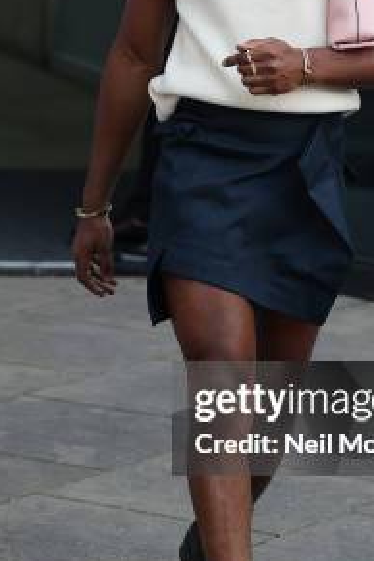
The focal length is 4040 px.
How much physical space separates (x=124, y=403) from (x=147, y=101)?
9.95ft

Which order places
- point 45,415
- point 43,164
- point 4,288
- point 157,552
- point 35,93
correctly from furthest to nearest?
point 35,93 → point 43,164 → point 4,288 → point 45,415 → point 157,552

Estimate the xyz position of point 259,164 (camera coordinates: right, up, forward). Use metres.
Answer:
(0.13, 0.21, 7.32)

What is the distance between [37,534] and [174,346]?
2984 millimetres

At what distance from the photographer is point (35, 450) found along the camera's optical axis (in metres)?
9.92

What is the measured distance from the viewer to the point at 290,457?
9544 millimetres

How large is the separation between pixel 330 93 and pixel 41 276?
19.0ft

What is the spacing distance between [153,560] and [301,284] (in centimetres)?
132

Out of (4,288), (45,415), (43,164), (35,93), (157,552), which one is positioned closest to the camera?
(157,552)

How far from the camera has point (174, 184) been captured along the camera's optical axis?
24.2 ft

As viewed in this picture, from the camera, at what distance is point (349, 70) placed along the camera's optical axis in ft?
23.8

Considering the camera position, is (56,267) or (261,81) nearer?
(261,81)

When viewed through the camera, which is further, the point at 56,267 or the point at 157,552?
the point at 56,267

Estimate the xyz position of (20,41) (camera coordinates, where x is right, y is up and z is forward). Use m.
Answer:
(-0.89, 1.28, 21.57)

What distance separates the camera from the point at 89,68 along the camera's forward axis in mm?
19881

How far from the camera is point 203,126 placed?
7.36 m

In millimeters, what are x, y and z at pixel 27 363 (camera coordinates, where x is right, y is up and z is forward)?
(-445, -232, 11319)

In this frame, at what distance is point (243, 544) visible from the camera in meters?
7.18

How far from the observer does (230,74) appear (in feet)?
23.8

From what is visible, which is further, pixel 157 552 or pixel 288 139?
pixel 157 552

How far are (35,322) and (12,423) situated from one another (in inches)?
70.9

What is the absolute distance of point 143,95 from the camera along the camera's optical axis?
7644 millimetres

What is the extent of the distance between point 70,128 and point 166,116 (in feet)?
34.7
